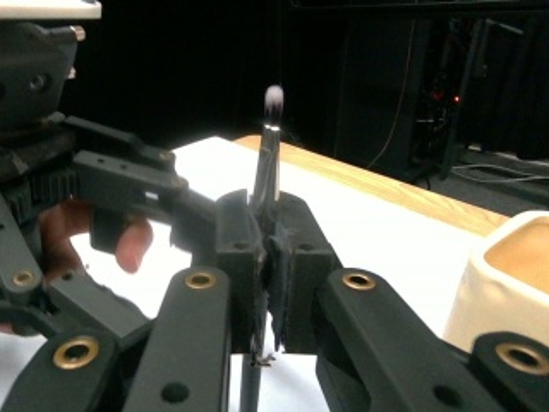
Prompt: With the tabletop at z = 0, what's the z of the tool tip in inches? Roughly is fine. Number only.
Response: 7

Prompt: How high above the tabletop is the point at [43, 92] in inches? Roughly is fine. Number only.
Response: 8

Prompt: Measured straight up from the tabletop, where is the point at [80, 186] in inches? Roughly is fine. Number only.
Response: 7

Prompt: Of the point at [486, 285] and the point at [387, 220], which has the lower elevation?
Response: point at [387, 220]

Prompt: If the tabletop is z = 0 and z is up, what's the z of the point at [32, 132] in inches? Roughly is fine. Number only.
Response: 7

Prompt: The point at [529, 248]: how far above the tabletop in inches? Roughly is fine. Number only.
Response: 4

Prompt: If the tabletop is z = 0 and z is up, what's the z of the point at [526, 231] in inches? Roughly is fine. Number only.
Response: 4

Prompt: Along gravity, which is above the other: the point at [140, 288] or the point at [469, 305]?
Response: point at [469, 305]

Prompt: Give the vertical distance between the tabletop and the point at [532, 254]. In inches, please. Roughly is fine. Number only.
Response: 3

